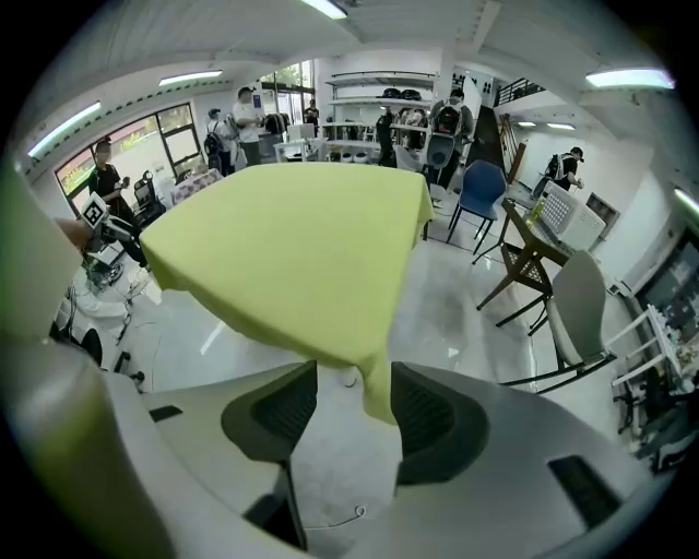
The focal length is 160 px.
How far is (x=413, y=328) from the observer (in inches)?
43.75

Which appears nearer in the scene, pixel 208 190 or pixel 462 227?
pixel 208 190

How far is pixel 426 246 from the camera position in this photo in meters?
1.70

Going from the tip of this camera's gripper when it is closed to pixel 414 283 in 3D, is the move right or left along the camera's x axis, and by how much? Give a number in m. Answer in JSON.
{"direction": "right", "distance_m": 0.533}

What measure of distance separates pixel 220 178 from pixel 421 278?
2.75 m

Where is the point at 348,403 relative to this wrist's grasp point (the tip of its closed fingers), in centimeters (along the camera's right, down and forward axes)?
(-1.5, 62.8, 71.5)

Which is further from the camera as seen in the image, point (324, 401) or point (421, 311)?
point (421, 311)

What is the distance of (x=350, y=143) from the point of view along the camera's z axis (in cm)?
297.7

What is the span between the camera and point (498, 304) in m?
1.22

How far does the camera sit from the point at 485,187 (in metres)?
1.40

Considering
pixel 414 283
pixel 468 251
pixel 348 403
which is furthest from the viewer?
pixel 468 251

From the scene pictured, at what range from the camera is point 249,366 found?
2.974ft

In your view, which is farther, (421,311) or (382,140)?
(382,140)

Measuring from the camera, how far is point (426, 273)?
1444mm

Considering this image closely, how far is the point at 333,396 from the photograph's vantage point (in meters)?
0.85

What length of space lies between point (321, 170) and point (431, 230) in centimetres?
177.5

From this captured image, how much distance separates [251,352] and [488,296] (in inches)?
69.96

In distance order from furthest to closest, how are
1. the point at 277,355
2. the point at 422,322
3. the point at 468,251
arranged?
the point at 468,251 > the point at 422,322 > the point at 277,355

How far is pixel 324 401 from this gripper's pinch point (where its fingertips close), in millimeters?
965

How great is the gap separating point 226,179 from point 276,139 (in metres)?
6.75

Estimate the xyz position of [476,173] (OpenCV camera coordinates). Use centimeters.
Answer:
(134.7, -120.2, 135.9)

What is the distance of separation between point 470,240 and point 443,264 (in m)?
0.73

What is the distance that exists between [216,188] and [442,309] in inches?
61.29

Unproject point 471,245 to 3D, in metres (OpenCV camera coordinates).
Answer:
(1.444, -0.468, 1.752)

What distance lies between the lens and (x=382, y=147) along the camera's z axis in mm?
2405

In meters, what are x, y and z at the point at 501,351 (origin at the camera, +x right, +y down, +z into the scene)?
(1.126, 0.513, 0.952)

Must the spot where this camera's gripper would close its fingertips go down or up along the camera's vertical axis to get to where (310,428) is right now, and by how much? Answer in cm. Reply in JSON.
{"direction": "down", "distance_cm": 74.6}
